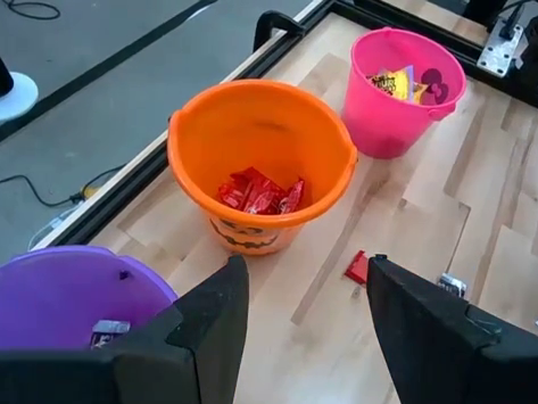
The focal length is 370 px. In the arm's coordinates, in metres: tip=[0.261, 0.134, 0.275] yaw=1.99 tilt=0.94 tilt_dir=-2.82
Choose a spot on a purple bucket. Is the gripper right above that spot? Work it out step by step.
Purple bucket: at (34, 303)
Where the gripper would land: (250, 395)
Offset right in the image ≈ -0.173 m
Offset up in the image ≈ 0.050 m
Image right, in the arm's axes = (cos(yaw), sin(yaw)) = (cos(1.99), sin(1.99)) = (-0.407, 0.913)
Image up, in the arm's axes = (-sin(yaw), cos(yaw)) = (-0.913, -0.407)
Move = offset right · image right + offset up · image up = -0.173 · (-0.407, 0.913) + 0.050 · (-0.913, -0.407) = (0.025, -0.178) m
Target = tip + move = (0.261, 0.134) + (0.025, -0.178) = (0.286, -0.044) m
Length of the move = √(0.025² + (-0.178)²) = 0.180 m
Lined up (within 0.02 m)? 0.180 ≥ 0.02, so no
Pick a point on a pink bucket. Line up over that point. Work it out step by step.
Pink bucket: at (388, 121)
Where the gripper would land: (250, 395)
Offset right in the image ≈ 0.151 m
Offset up in the image ≈ 0.291 m
Image right, in the arm's axes = (cos(yaw), sin(yaw)) = (cos(1.99), sin(1.99)) = (-0.407, 0.913)
Image up, in the arm's axes = (-sin(yaw), cos(yaw)) = (-0.913, -0.407)
Move = offset right · image right + offset up · image up = 0.151 · (-0.407, 0.913) + 0.291 · (-0.913, -0.407) = (-0.327, 0.019) m
Target = tip + move = (0.261, 0.134) + (-0.327, 0.019) = (-0.066, 0.153) m
Length of the move = √((-0.327)² + 0.019²) = 0.328 m
Lined up already (within 0.02 m)? 0.328 ≥ 0.02, so no
